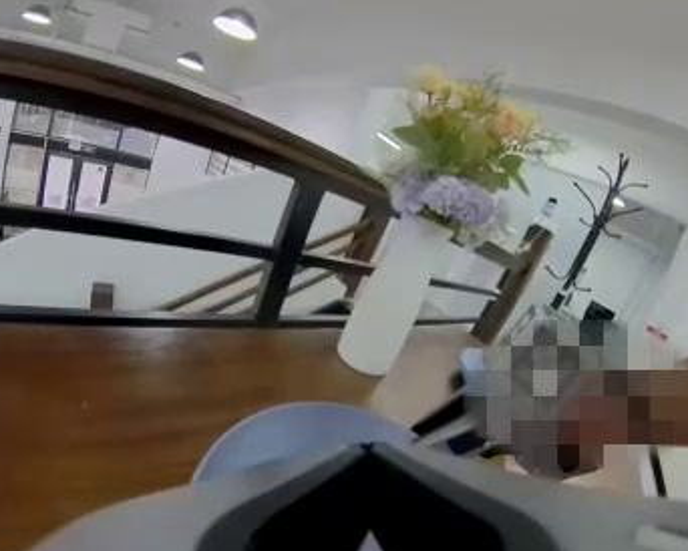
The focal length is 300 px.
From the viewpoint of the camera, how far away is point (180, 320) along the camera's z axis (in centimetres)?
56.4

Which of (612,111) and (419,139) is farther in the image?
(612,111)

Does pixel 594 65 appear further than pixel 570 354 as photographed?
Yes

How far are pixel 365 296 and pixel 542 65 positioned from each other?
2300 millimetres

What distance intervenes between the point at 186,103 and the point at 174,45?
20.761 feet

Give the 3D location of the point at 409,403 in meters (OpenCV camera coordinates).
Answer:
(0.092, 0.180, 0.396)

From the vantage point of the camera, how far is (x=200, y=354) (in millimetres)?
325

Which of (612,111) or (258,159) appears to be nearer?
(258,159)

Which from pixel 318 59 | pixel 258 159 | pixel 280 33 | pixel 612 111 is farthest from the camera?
pixel 280 33

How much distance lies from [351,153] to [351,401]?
336.8 centimetres

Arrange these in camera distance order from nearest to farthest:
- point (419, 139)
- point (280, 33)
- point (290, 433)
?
1. point (290, 433)
2. point (419, 139)
3. point (280, 33)

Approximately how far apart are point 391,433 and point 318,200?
487 millimetres

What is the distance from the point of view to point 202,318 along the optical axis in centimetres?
59.3

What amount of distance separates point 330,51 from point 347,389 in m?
4.212

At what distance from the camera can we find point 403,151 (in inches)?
13.45

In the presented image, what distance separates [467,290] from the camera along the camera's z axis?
1333mm

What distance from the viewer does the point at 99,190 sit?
513.7cm

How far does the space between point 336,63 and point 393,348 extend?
12.730 feet

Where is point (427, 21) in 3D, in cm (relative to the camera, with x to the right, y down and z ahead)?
(74.3, -240.2, 233.4)

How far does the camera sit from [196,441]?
21.8cm

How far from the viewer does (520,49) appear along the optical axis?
1.723m

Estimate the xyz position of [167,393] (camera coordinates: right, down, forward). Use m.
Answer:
(-0.169, 0.109, 0.254)

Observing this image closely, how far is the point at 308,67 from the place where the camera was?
3.686 metres
